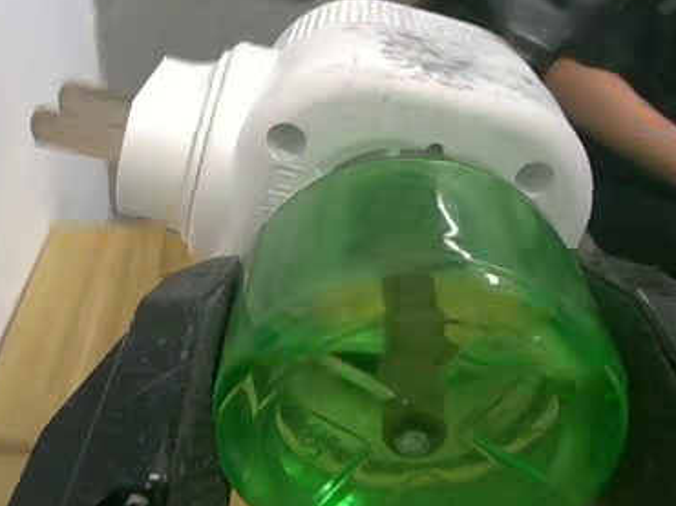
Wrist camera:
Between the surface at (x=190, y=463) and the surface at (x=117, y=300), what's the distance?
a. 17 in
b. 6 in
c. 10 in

a

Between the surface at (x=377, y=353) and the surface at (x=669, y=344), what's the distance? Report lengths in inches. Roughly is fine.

1 in

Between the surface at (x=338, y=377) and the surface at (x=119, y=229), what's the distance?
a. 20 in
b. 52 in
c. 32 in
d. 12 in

a

